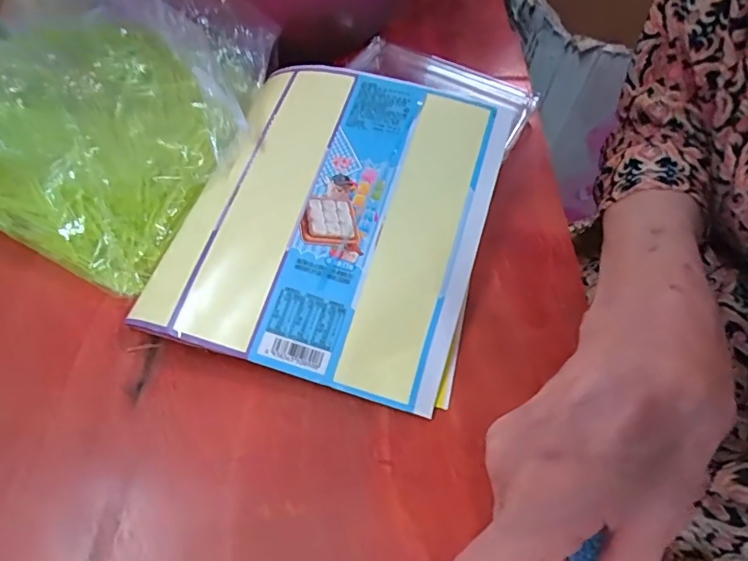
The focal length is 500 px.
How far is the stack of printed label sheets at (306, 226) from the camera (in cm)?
26.8
